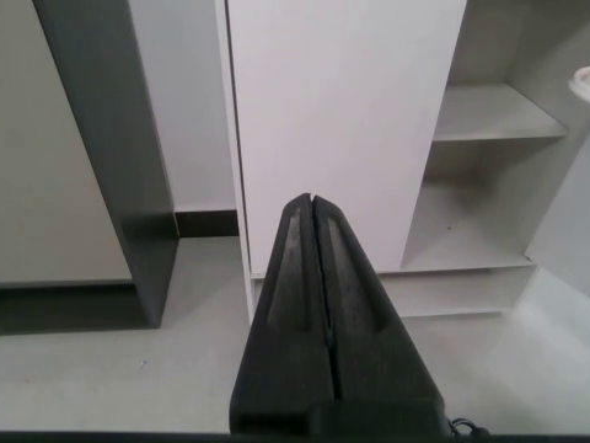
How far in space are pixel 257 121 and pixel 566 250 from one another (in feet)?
1.454

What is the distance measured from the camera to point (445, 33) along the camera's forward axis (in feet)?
1.240

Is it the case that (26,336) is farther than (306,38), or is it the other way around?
(26,336)

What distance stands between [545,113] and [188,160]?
54.9 cm

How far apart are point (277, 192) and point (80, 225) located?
0.247 m

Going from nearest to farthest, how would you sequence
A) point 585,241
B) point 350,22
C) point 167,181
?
point 350,22, point 585,241, point 167,181

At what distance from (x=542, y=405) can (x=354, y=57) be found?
543mm

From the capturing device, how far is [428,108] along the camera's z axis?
1.379 feet

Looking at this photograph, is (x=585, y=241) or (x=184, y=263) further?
(x=184, y=263)

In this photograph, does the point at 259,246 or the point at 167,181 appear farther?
the point at 167,181

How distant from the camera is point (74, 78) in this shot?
0.383 m

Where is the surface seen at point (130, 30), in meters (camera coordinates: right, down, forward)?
(-0.228, -0.265, 0.545)

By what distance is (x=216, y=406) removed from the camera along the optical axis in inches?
21.75

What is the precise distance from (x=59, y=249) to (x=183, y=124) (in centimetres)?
28.0

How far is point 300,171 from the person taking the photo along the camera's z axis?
0.461 metres

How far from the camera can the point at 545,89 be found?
1.814ft

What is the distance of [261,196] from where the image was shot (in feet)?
1.569

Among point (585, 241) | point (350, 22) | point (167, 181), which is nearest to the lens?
point (350, 22)

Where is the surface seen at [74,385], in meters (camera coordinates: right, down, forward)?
(-0.323, 0.240, 0.566)

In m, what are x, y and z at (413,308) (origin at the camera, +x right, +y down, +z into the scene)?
(0.195, 0.144, 0.673)

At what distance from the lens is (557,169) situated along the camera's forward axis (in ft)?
1.764

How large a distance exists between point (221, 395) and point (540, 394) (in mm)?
459

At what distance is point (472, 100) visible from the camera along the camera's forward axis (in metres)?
0.589
